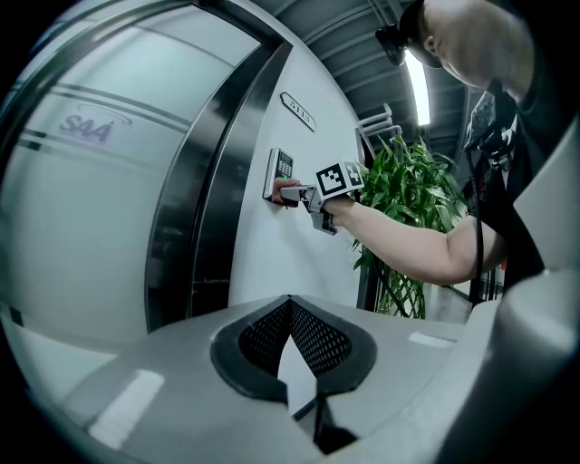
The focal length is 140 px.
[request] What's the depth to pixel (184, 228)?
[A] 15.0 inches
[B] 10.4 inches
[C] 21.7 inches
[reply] B
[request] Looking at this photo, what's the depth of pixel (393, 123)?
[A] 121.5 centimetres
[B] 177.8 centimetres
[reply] B
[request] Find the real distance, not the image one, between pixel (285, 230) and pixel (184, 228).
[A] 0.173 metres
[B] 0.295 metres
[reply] B
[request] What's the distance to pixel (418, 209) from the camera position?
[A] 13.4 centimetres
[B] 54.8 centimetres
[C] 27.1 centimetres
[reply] B
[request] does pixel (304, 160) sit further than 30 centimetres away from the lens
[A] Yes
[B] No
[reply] A
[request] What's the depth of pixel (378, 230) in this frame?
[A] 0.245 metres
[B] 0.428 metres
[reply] A
